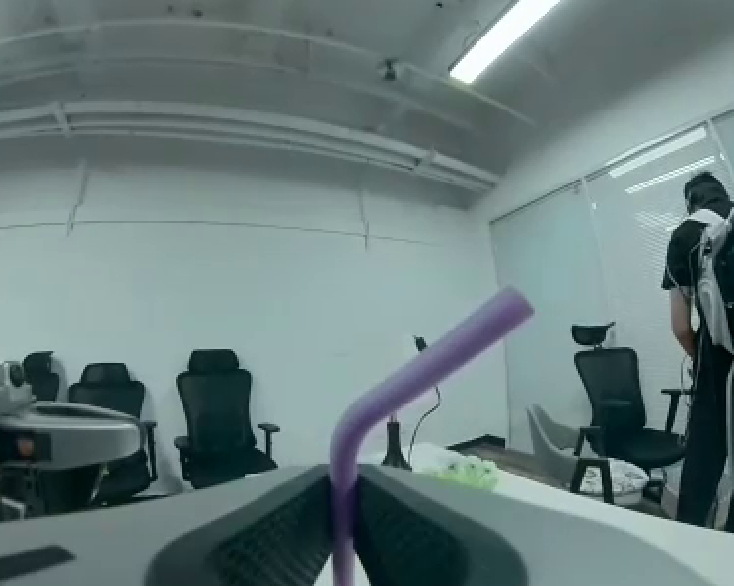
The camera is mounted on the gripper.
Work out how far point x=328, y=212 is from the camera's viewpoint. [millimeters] about 2730 millimeters
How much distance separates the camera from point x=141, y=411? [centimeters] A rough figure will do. about 161 centimeters
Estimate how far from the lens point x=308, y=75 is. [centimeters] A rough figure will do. about 218 centimeters
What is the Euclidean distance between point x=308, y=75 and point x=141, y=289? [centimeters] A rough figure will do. about 214 centimeters
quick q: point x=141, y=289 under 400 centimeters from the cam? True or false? true
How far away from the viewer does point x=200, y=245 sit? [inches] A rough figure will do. about 85 inches
